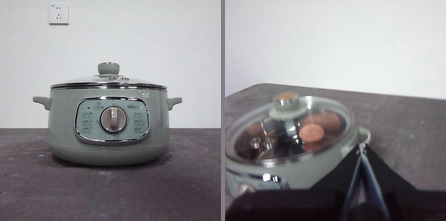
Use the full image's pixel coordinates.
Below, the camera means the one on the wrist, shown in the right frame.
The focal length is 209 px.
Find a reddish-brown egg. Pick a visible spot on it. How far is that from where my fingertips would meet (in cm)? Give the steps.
Where the fingertips would meet: pixel (361, 149), depth ≈ 13.4 cm
Reddish-brown egg: pixel (312, 132), depth ≈ 49.9 cm
Ahead = object depth - fingertip depth = 49.9 - 13.4 = 36.5 cm
Right of the fingertips ≈ -11.8 cm
Down from the fingertips ≈ 3.0 cm
Distance = √(ahead² + right² + down²) = √(36.5² + (-11.8)² + 3.0²) = 38.5 cm
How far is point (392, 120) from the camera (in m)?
0.662
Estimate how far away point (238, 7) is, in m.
0.933
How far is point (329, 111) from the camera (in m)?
0.483
